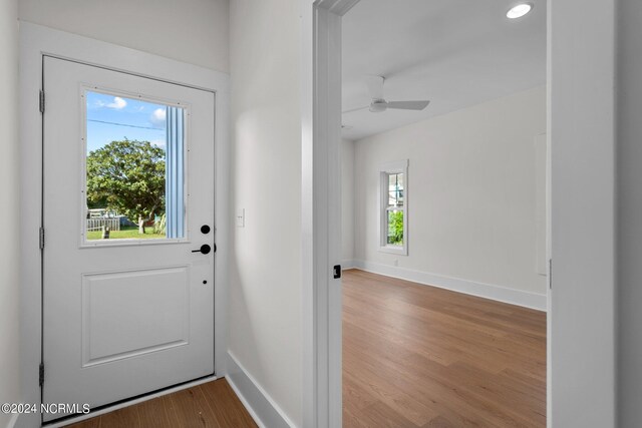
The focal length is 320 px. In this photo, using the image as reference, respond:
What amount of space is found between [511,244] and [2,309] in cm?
462

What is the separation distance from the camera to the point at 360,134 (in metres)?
5.97

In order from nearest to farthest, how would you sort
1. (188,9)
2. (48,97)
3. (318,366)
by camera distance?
(318,366) → (48,97) → (188,9)

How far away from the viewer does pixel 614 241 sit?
508 mm

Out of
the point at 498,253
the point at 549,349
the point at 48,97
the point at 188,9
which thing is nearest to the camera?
the point at 549,349

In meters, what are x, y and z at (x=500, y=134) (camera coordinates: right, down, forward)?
(2.30, -1.02, 4.06)

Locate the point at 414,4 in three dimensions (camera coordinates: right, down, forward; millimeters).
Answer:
(659, -1474, 2217)

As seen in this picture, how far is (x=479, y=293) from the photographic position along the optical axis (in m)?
4.33

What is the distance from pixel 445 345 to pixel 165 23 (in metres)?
3.29

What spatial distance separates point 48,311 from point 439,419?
227 centimetres

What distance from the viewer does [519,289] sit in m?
3.92

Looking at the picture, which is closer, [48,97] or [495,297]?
[48,97]

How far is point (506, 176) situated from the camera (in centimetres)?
400

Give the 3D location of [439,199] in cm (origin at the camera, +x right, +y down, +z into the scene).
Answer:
(183, -22, 485)

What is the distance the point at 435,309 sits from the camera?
3812 millimetres

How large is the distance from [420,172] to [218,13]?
12.5 feet

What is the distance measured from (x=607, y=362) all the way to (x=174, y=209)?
7.07ft

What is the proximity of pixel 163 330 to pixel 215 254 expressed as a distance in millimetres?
578

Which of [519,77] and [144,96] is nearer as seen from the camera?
[144,96]

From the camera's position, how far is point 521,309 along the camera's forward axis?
12.4 ft

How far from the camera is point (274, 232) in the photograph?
65.6 inches

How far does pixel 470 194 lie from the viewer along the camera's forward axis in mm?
4434

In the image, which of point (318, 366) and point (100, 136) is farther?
point (100, 136)
